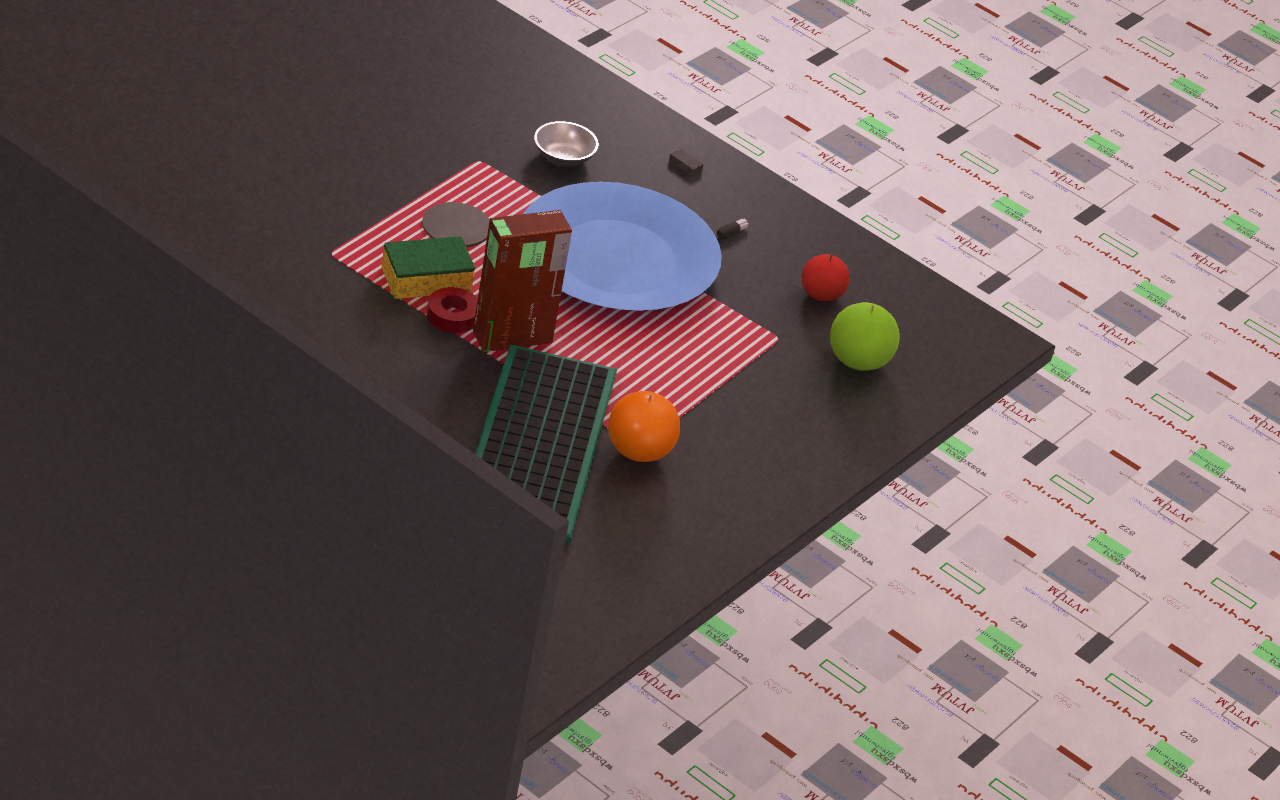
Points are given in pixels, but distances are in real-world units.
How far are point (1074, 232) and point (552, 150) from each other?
1.716 m

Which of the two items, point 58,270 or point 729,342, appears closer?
point 58,270

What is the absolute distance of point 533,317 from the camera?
3.380m

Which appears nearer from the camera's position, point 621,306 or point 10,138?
point 10,138

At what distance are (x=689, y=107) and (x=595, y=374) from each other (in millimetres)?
1992

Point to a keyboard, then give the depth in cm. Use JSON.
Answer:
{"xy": [547, 425], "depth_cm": 328.2}

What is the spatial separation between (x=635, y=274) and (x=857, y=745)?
0.938 metres

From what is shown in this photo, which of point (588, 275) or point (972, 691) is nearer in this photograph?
point (588, 275)

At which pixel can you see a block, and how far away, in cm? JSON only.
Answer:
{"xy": [686, 162], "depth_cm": 372.5}

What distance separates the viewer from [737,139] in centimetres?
523.0

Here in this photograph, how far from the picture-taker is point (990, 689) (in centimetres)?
425.9

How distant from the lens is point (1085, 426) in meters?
4.760

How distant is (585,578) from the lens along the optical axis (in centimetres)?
312.9

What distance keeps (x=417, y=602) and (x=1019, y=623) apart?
66.74 inches

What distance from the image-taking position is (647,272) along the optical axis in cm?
354.7

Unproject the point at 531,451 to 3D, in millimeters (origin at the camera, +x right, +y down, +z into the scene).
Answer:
(-123, 58, 3244)

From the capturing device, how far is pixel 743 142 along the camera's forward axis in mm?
5226

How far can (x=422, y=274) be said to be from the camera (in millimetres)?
3424

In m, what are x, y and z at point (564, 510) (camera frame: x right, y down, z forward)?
(-0.084, 0.123, 3.179)
